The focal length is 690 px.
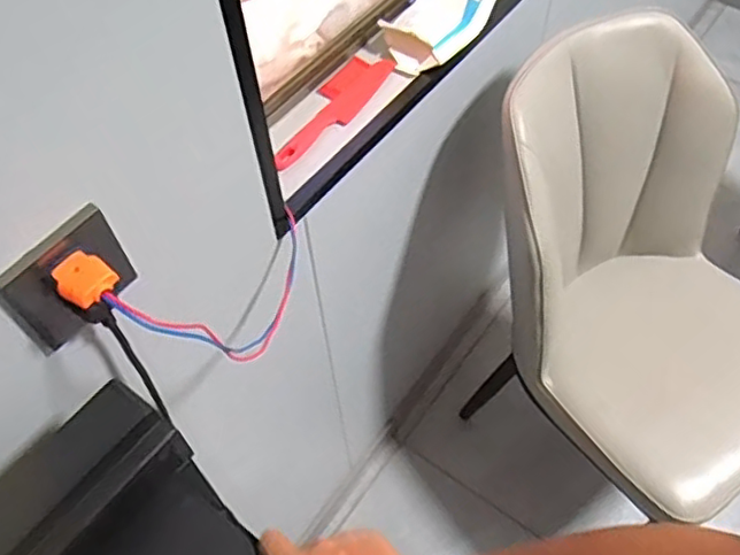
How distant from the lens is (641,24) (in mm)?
967

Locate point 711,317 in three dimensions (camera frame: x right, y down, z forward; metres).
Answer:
(0.604, 0.071, 1.210)

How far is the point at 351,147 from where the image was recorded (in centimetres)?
82.3

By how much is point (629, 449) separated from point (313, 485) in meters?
0.623

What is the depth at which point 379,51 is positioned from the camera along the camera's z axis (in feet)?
2.910

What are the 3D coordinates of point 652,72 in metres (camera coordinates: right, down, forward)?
(0.419, -0.304, 1.016)

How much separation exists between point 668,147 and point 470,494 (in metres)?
0.822

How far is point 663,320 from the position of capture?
1.220 m

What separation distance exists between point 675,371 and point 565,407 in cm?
22.9

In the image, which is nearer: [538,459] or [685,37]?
[685,37]

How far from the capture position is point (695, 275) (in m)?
1.241

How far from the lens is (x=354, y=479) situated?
1.422 m

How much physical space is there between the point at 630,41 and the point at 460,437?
0.946 metres

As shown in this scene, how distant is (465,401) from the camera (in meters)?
1.590

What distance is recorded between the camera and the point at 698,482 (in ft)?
3.383

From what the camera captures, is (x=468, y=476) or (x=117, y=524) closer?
(x=117, y=524)

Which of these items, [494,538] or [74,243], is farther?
[494,538]

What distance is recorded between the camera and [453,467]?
5.167 ft

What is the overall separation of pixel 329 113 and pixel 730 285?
0.835 meters

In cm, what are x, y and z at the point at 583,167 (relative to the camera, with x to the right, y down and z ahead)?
(33.5, -17.3, 108.0)

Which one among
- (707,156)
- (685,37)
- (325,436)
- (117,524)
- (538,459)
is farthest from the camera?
(538,459)

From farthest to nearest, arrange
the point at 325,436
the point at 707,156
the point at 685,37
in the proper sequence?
the point at 325,436
the point at 707,156
the point at 685,37

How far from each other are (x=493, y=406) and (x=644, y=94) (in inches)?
31.66
